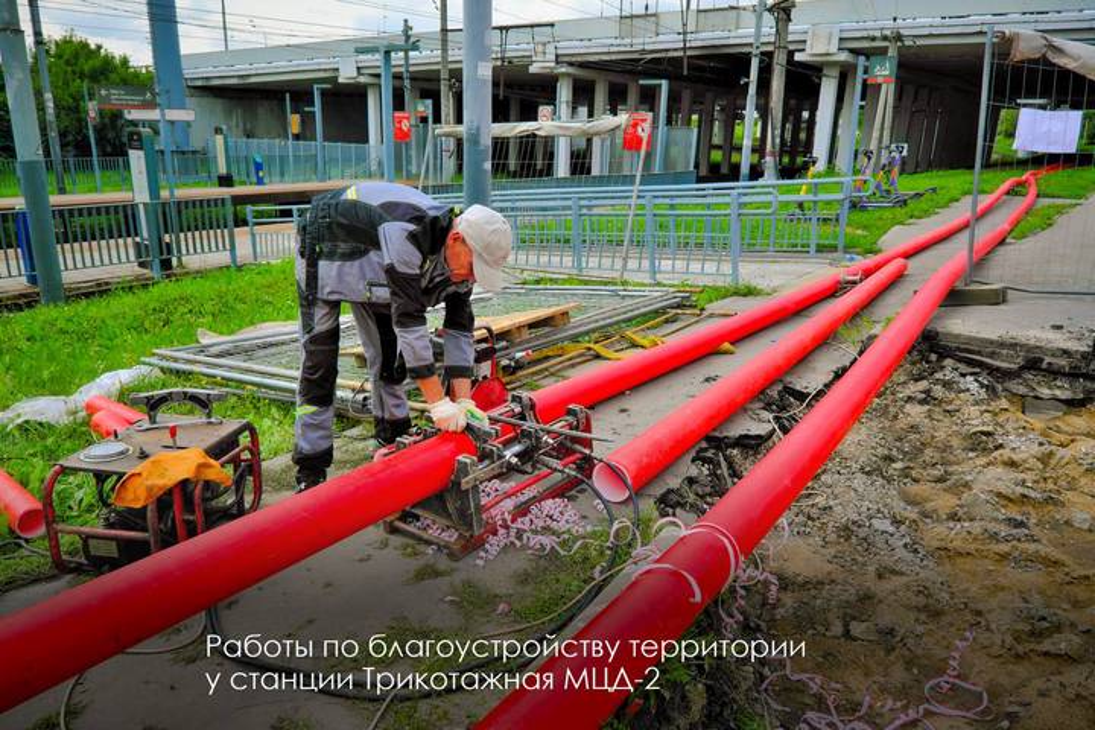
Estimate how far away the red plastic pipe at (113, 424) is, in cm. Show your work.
Opposite edges: (89, 415), (124, 430)
True span ≈ 21.4 cm
Apparent span = √((124 - 89)² + (430 - 415)²) = 38 px
Focal length ≈ 760 px
Depth = focal length × true span / apparent span = 760 × 21.4 / 38 = 428.0 cm
